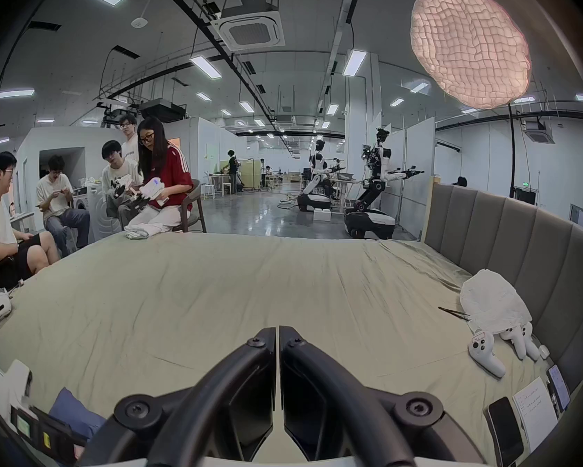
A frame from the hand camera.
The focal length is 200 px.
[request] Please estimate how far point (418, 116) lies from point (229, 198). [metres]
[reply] About 7.783 m.
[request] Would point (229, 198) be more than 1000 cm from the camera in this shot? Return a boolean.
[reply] False
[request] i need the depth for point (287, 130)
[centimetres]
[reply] Depth: 712.8 cm.
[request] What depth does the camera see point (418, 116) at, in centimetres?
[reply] About 589.6 cm.
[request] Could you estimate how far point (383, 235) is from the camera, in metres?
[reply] Depth: 2.488 m.
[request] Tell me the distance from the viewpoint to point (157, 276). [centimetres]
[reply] Somewhere near 54.8 cm.
